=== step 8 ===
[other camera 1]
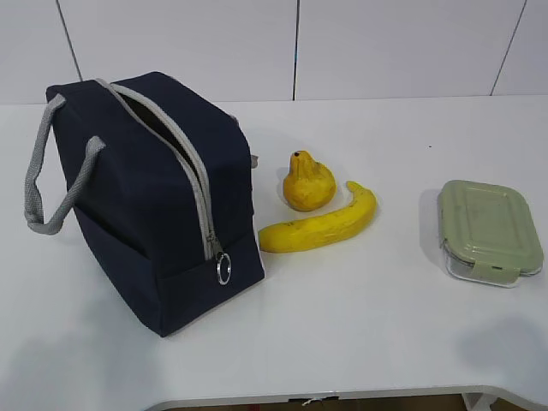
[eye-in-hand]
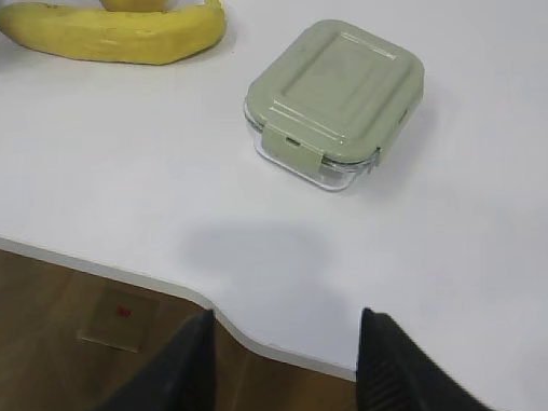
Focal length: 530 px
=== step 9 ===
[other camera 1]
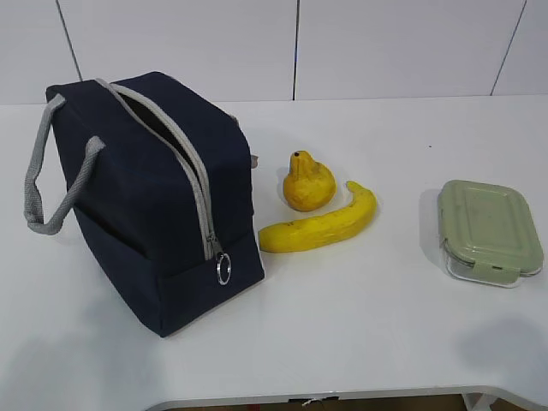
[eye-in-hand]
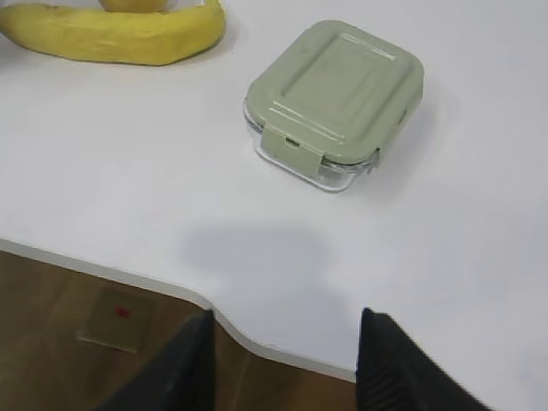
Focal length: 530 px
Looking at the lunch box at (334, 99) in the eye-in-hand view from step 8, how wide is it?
10.9 centimetres.

